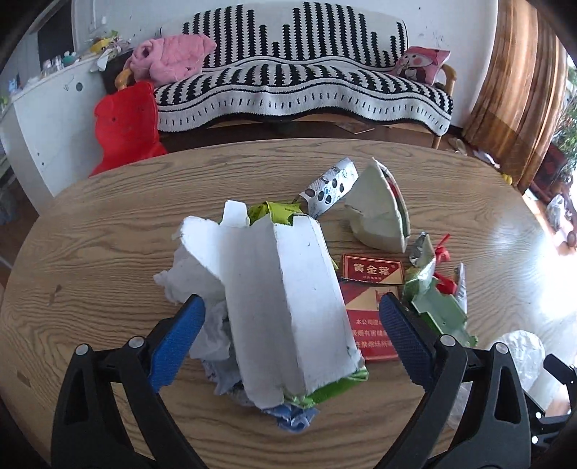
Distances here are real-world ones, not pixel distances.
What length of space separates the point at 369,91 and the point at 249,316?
93.1 centimetres

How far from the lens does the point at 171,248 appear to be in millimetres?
216

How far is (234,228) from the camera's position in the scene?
12.6 cm

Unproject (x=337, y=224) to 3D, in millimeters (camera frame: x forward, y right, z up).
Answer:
(236, 51, 10)

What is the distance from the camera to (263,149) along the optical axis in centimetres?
34.0

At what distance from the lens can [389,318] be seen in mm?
95

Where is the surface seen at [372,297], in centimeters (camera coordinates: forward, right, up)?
(15.7, 6.4, -4.9)

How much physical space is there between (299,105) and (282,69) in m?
0.202

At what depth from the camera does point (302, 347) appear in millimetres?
87

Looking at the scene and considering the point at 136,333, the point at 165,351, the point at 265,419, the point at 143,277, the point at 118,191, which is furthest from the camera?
the point at 118,191

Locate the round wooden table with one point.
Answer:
[108, 224]

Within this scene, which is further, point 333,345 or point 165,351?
point 333,345

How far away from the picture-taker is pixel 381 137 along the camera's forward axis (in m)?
1.300

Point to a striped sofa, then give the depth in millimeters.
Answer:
(307, 83), 716 millimeters

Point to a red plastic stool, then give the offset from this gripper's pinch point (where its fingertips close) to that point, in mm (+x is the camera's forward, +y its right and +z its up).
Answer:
(126, 123), offset (546, -701, 512)

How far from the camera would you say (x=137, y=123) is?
27.22 inches

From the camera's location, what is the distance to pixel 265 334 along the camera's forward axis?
0.098 meters

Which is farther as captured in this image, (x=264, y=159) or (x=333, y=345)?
(x=264, y=159)

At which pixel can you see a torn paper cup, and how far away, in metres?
[379,213], 0.180 metres

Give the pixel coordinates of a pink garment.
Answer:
[170,58]

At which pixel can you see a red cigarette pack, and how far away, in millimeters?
(371,310), 150 millimeters

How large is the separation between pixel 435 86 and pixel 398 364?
48.39 inches

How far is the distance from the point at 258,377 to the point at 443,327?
148 mm
